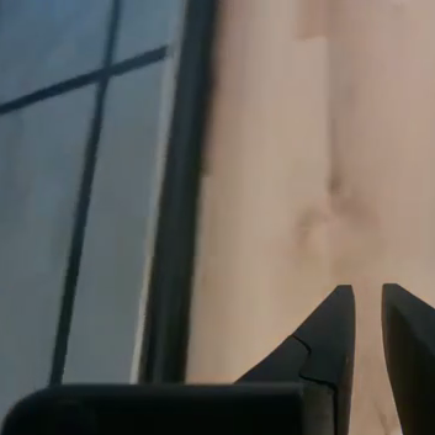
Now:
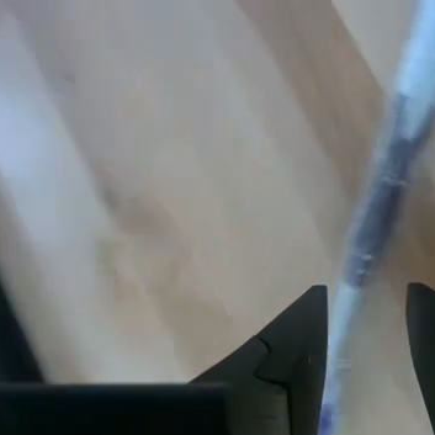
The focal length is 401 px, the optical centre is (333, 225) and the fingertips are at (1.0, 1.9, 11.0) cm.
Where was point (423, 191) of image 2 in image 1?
out of view
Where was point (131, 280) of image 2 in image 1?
[319, 249]
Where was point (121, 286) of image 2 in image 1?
[307, 250]
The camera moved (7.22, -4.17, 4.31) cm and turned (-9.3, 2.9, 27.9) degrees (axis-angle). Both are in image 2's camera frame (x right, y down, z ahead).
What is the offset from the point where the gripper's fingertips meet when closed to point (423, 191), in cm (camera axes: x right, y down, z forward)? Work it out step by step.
Same point in image 1: out of view, so can't triangulate
Depth: about 12.7 cm
Right of the camera = (x - centre x) * depth / focal length = (423 - 333) * 12.7 / 401 = 2.9 cm
Down from the camera = (y - centre y) * depth / focal length = (191 - 225) * 12.7 / 401 = -1.1 cm
From the fingertips = (right, down, depth) - fingertips = (2.9, -1.1, 12.7) - (1.0, 1.9, 11.0) = (1.9, -3.0, 1.7) cm
Between the fingers? no
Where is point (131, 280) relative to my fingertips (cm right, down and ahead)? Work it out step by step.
Same point in image 1: (319, 249)
Lens distortion: small
Corrected for the turn = (319, 249) rotated by (9.3, -2.9, -27.9) degrees = (297, 195)
Parallax in x = 297 - 131 = 166 px
Pixels from centre = 297 - 333 = -36 px
Depth = (focal length * move right - pixels from centre * move ahead) / parallax = (401 * 7.22 - (-36) * 4.31) / 166 = (2895.22 - (-155.16)) / 166 = 3050.38 / 166 = 18.4 cm
Right of the camera = (x - centre x) * depth / focal length = (131 - 333) * 18.4 / 401 = -9.3 cm
Down from the camera = (y - centre y) * depth / focal length = (280 - 225) * 18.4 / 401 = 2.5 cm
From the fingertips = (right, down, depth) - fingertips = (-9.3, 2.5, 18.4) - (1.0, 1.9, 11.0) = (-10.3, 0.6, 7.4) cm
Between the fingers? no
